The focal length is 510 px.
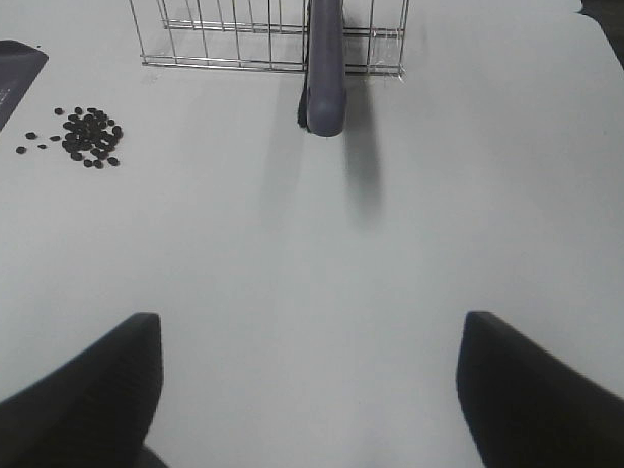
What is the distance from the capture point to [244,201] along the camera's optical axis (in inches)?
18.00

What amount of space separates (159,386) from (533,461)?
0.079 meters

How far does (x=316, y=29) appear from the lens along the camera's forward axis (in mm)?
377

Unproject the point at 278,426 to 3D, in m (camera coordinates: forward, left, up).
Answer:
(0.340, 0.022, -0.127)

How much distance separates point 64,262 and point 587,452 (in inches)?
16.44

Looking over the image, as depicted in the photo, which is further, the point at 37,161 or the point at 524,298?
the point at 37,161

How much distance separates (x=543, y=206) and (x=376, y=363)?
0.220 meters

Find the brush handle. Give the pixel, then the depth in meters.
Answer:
(326, 63), 0.351 meters

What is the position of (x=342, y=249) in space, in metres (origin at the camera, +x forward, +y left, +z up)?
(0.425, -0.026, -0.013)

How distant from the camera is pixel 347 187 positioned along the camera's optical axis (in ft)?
1.538

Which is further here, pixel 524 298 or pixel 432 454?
pixel 524 298

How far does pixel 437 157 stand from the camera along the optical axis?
19.46 inches

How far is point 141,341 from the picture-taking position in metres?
0.104

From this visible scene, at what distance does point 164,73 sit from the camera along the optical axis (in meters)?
0.571

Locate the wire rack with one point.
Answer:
[228, 32]

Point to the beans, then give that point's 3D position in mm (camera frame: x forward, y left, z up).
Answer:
(82,136), at (505, 229, 98)

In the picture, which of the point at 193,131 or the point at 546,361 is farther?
the point at 193,131

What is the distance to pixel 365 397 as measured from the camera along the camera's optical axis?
0.352 meters

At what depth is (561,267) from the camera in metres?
0.418

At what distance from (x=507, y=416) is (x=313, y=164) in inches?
15.86
